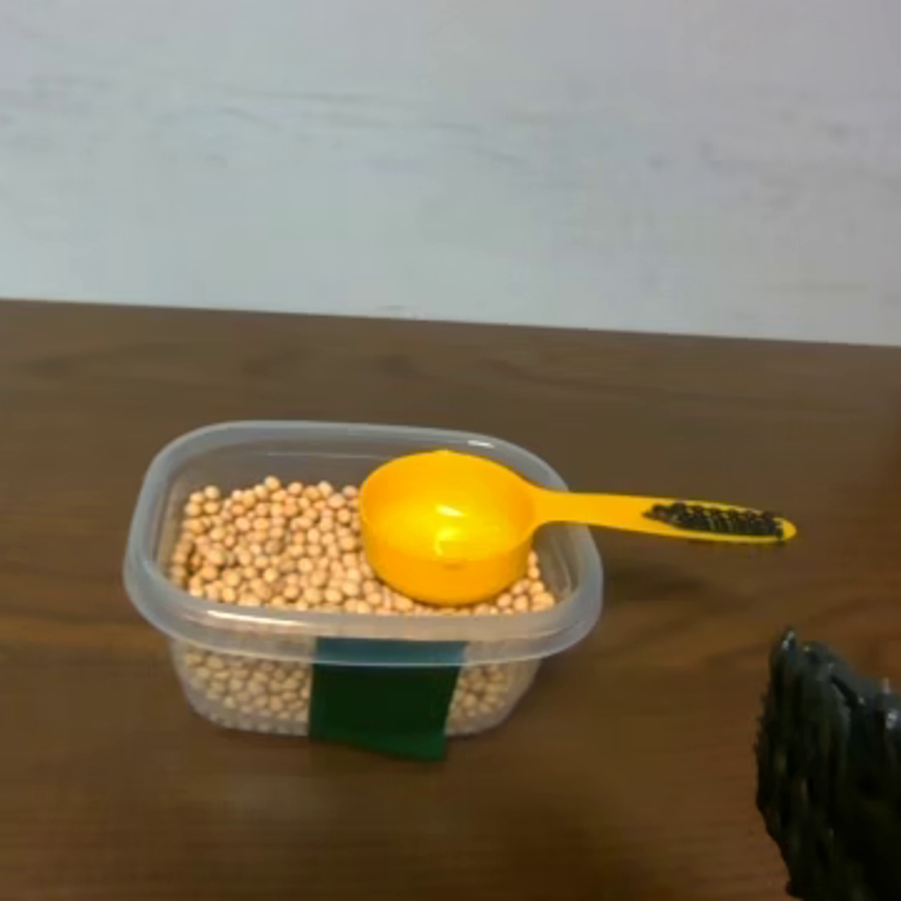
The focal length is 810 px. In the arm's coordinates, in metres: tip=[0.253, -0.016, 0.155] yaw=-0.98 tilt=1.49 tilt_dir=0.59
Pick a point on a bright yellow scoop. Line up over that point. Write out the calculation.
Bright yellow scoop: pixel (451, 511)
Where the gripper would land: below the image
Gap right in the image ≈ 0.046 m
Gap up in the image ≈ 0.191 m
Image right, in the arm's axes = (cos(yaw), sin(yaw)) = (cos(-0.98), sin(-0.98)) = (0.557, -0.830)
Image up, in the arm's axes = (-sin(yaw), cos(yaw)) = (0.830, 0.557)
Move = gap right · image right + gap up · image up = 0.046 · (0.557, -0.830) + 0.191 · (0.830, 0.557) = (0.184, 0.068) m
Target = tip + move = (0.253, -0.016) + (0.184, 0.068) = (0.437, 0.052) m
Distance to move = √(0.184² + 0.068²) = 0.196 m
Lined up before the move (within 0.02 m)? 0.196 ≥ 0.02, so no
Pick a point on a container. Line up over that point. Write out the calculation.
Container: pixel (239, 646)
Where the gripper would land: below the image
Gap right in the image ≈ -0.025 m
Gap up in the image ≈ 0.115 m
Image right, in the arm's axes = (cos(yaw), sin(yaw)) = (cos(-0.98), sin(-0.98)) = (0.557, -0.830)
Image up, in the arm's axes = (-sin(yaw), cos(yaw)) = (0.830, 0.557)
Move = gap right · image right + gap up · image up = -0.025 · (0.557, -0.830) + 0.115 · (0.830, 0.557) = (0.082, 0.085) m
Target = tip + move = (0.253, -0.016) + (0.082, 0.085) = (0.335, 0.069) m
Distance to move = √(0.082² + 0.085²) = 0.118 m
Lined up before the move (within 0.02 m)? 0.118 ≥ 0.02, so no
